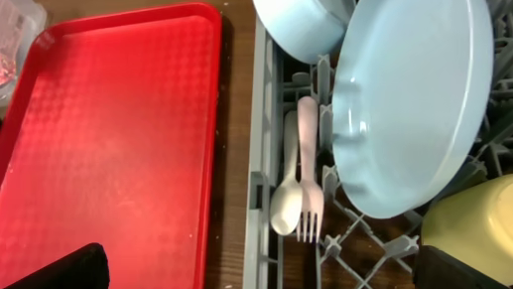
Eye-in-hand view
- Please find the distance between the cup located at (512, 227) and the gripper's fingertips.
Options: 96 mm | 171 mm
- 171 mm
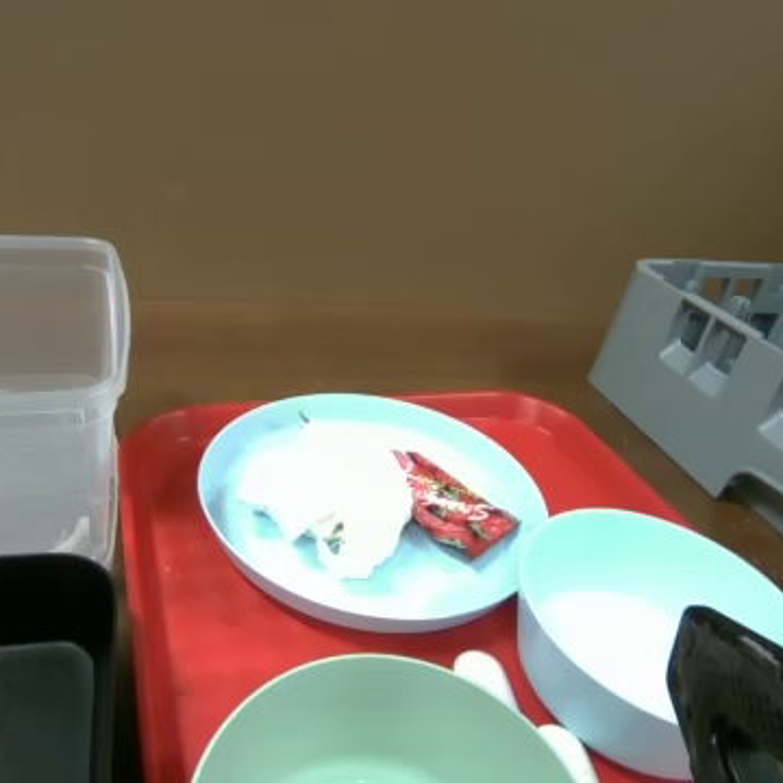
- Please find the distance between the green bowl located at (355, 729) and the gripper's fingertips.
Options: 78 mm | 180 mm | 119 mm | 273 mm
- 180 mm
